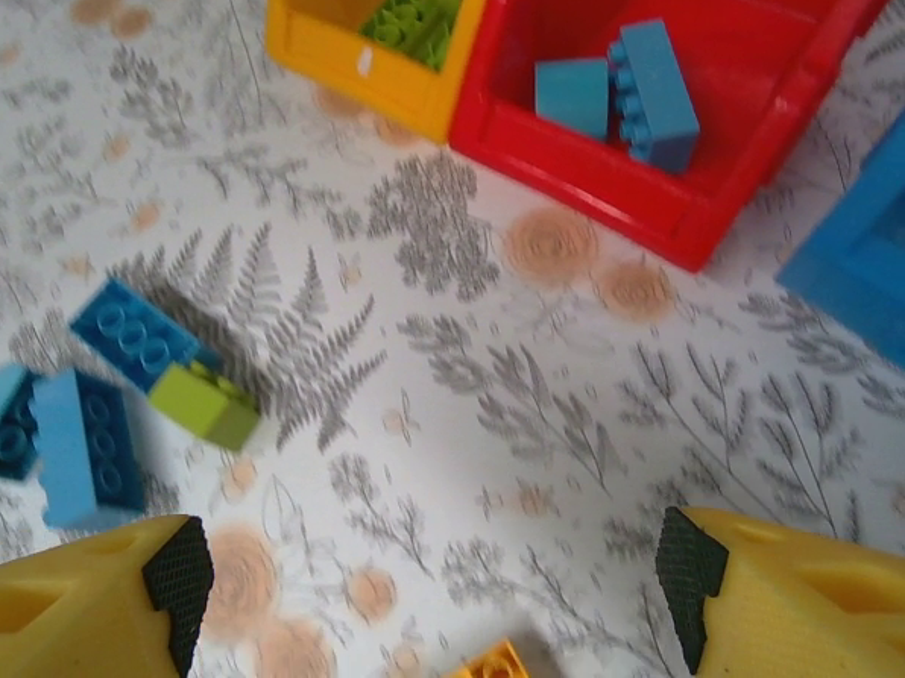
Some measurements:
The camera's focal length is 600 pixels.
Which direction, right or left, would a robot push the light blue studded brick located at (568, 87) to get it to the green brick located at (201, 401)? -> left
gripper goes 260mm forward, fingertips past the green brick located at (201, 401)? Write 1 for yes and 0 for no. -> 1
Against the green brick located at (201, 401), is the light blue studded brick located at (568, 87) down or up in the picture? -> up
